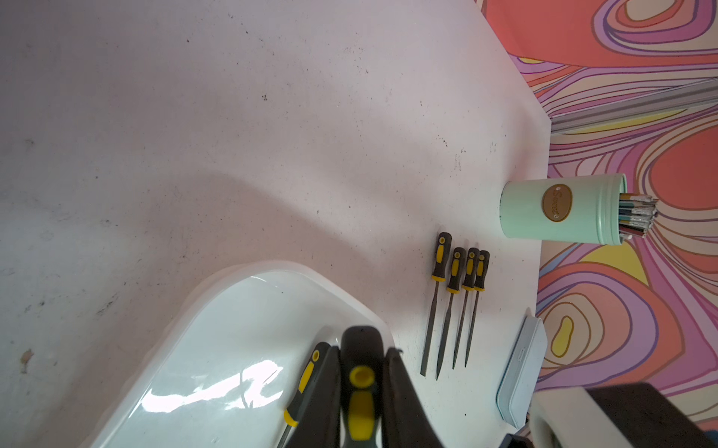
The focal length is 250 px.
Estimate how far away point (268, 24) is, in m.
0.20
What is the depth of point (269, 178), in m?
0.20
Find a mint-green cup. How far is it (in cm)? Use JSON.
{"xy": [567, 209], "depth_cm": 39.0}
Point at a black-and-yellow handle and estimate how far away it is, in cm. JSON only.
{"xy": [445, 237], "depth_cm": 33.2}
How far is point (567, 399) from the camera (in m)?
0.12
